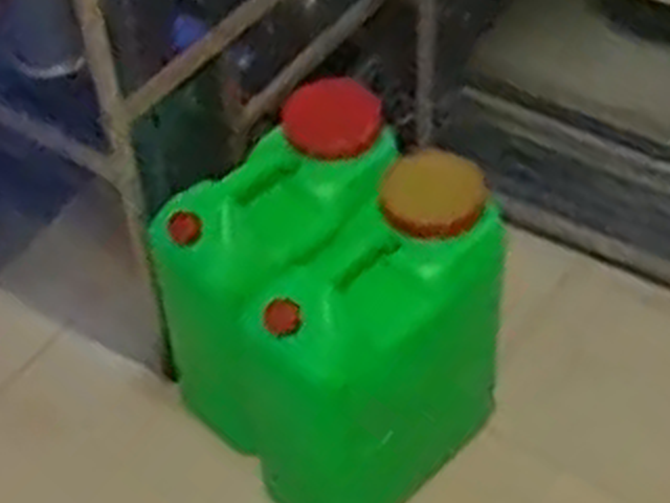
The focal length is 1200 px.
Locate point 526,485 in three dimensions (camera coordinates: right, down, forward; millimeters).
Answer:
(239, 292, 1521)

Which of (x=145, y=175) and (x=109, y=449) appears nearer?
(x=145, y=175)

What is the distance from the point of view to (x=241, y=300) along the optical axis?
1422mm

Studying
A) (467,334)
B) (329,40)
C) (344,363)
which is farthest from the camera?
(329,40)

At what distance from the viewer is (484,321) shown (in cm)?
148.1

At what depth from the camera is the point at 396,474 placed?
1502 millimetres

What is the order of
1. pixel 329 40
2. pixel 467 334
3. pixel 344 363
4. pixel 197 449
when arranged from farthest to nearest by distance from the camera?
1. pixel 197 449
2. pixel 329 40
3. pixel 467 334
4. pixel 344 363

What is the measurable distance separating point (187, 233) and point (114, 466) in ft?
1.920

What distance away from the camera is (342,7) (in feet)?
5.489

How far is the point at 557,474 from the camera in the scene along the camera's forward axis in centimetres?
152.2

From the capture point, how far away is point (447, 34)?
1864 millimetres

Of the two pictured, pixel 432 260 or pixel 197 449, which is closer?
pixel 432 260

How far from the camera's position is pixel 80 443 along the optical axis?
1.781m

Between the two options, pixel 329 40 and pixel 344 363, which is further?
pixel 329 40

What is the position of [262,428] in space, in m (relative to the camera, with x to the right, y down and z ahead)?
(-0.092, 0.222, 1.505)

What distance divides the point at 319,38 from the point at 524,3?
0.435 meters

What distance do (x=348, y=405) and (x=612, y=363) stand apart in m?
0.549

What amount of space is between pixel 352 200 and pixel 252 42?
0.264 metres

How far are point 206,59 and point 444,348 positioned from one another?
460 mm

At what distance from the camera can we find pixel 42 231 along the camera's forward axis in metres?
1.818

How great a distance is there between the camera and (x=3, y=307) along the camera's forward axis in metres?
1.787

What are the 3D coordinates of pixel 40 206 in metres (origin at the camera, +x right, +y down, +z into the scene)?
(-0.449, -0.069, 1.803)

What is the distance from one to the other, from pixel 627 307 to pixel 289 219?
2.221 ft
